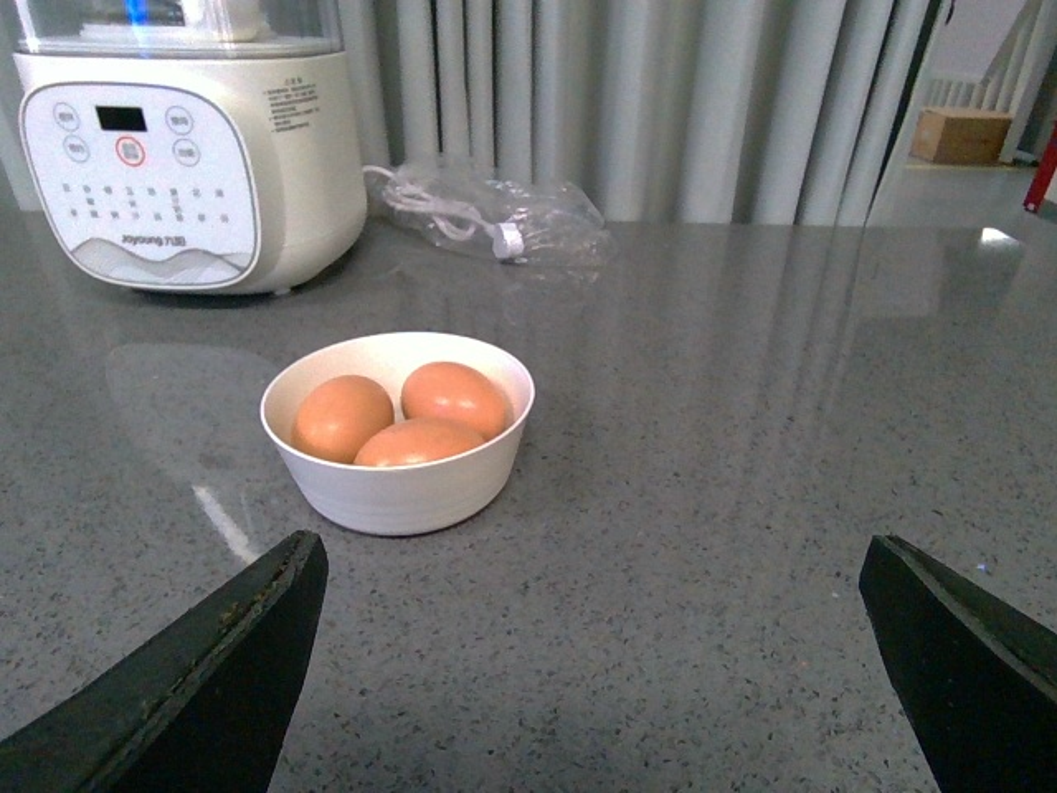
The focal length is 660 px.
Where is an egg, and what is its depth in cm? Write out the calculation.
Location: (441, 389)
Opposite edges: (405, 382), (508, 412)
Apparent size = sqrt((508 - 405)**2 + (412 - 382)**2) = 107 px
Actual size ~ 5.2 cm
Distance = focal length * actual size / apparent size = 660 * 5.2 / 107 = 32.1 cm
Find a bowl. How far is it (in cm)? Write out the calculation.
Location: (408, 499)
Opposite edges: (268, 434), (521, 434)
Apparent size = 521 - 268 = 253 px
Actual size ~ 10.5 cm
Distance = focal length * actual size / apparent size = 660 * 10.5 / 253 = 27.4 cm
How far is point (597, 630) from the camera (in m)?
0.24
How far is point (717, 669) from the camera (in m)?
0.23
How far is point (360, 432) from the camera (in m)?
0.29
